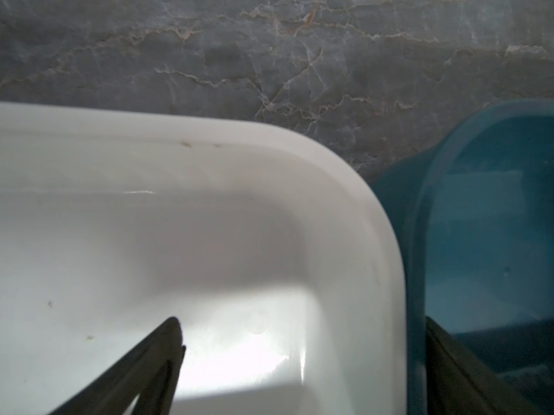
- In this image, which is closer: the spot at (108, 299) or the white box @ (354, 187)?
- The white box @ (354, 187)
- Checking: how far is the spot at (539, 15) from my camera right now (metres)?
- 0.149 m
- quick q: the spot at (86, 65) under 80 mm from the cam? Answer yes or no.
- No
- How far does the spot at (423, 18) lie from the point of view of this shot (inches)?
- 5.4 in
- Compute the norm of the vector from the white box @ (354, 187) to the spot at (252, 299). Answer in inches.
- 3.4 in
